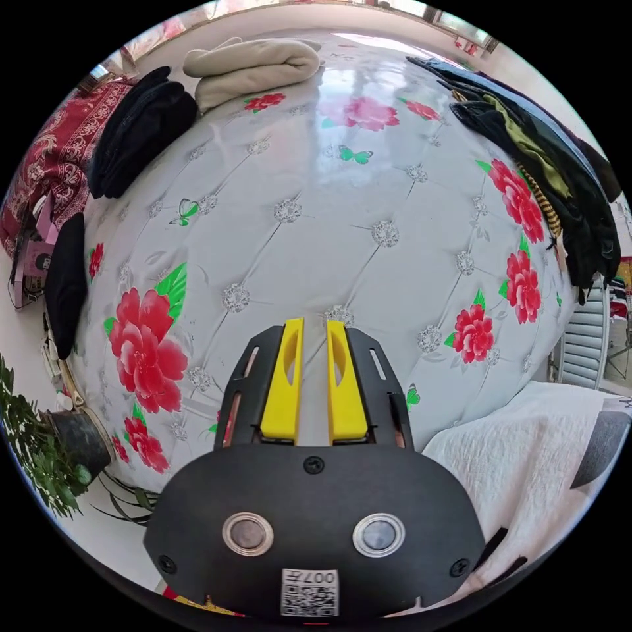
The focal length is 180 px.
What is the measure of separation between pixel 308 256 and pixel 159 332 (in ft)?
0.669

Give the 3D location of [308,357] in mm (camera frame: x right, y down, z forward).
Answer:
(-10, 34, 179)

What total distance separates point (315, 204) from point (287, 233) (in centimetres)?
4.5

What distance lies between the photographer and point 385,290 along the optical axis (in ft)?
0.582

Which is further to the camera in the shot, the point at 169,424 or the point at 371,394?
the point at 169,424

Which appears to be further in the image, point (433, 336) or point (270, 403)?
point (433, 336)

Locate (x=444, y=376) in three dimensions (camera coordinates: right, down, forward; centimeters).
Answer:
(14.5, 6.2, 17.7)

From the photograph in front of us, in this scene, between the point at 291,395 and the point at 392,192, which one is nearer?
the point at 291,395

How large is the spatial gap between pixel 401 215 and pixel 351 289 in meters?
0.106

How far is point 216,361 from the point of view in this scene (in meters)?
0.181

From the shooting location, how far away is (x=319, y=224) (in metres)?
0.176

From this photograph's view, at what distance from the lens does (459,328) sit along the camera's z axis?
0.581 feet

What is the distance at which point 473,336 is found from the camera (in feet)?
0.580

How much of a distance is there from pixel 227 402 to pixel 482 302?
274 millimetres

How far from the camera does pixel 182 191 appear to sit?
17.4 centimetres

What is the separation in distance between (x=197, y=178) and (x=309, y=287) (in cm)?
22.7

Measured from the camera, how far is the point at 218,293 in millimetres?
178

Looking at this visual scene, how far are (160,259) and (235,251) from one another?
0.115 meters

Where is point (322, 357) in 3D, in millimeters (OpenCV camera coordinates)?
(4, 35, 179)

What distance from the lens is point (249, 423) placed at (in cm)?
6.1

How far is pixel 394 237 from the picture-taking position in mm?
175
